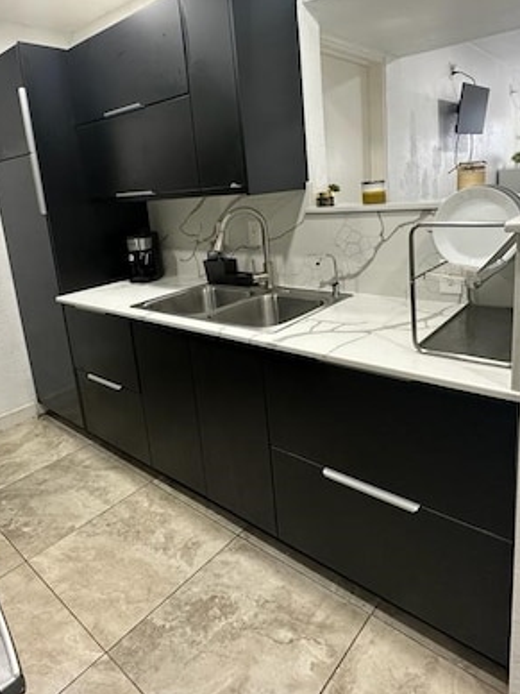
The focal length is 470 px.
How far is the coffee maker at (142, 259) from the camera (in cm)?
263.9
